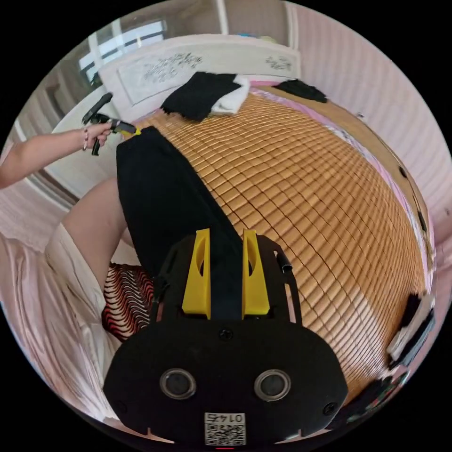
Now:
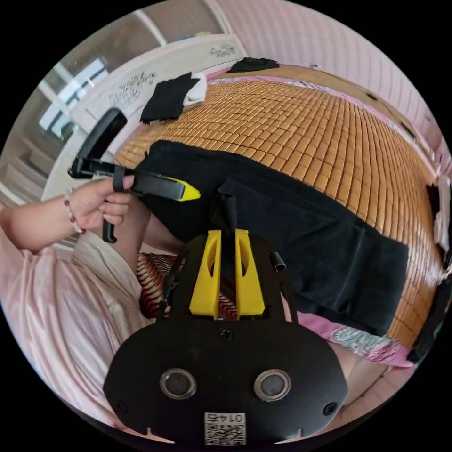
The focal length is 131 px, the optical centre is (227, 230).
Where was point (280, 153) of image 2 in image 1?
[284, 233]
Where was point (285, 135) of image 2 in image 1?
[300, 207]
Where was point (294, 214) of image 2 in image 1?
hidden
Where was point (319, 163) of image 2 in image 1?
[317, 260]
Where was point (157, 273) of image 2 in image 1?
[123, 296]
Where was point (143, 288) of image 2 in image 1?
[108, 307]
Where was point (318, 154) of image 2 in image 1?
[322, 247]
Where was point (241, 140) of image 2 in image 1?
[251, 194]
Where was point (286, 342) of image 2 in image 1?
on the gripper
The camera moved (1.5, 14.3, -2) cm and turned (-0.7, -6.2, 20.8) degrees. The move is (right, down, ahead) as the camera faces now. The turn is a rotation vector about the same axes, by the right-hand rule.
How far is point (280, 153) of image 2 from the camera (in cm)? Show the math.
Match in image 1: (284, 233)
Lens distortion: too large to triangulate
Estimated depth: about 27.6 cm
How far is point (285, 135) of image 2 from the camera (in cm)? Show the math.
Match in image 1: (300, 207)
Lens distortion: too large to triangulate
Estimated depth: about 29.7 cm
